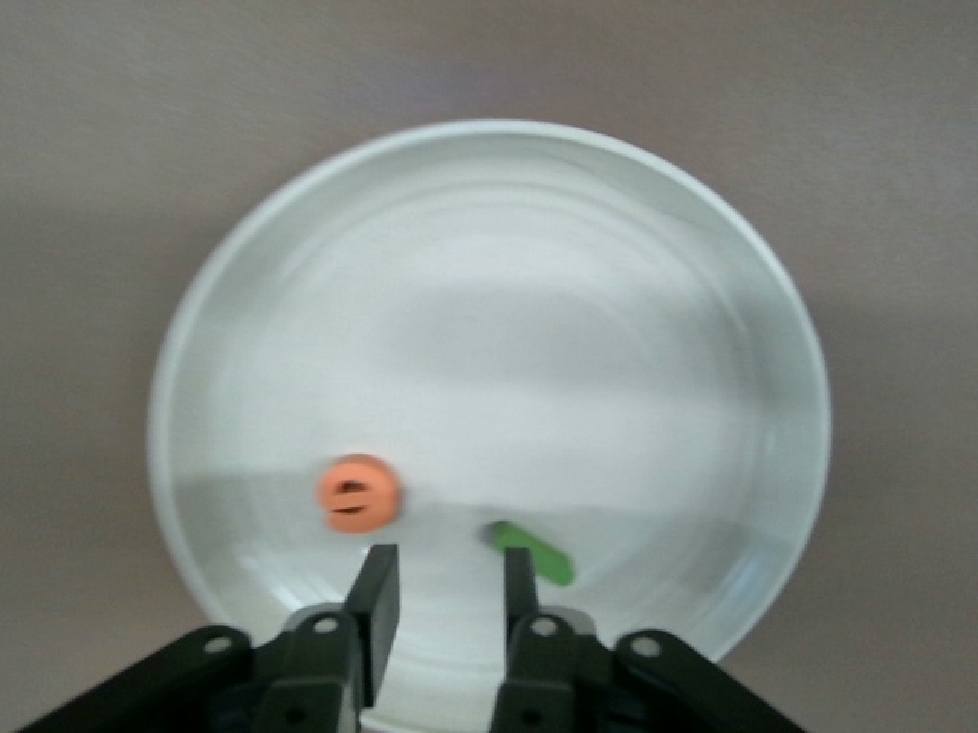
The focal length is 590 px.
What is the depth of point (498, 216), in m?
0.17
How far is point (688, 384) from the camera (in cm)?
18.8
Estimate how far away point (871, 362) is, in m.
0.20
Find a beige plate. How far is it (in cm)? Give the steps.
Position in the image: (489, 229)
Endpoints: (160, 519), (810, 319)
Size in pixels = sqrt((810 - 160)^2 + (519 - 319)^2) = 680 px
True size ≈ 19.4 cm
Distance = focal length * true size / size in pixels = 590 * 19.4 / 680 = 16.8 cm
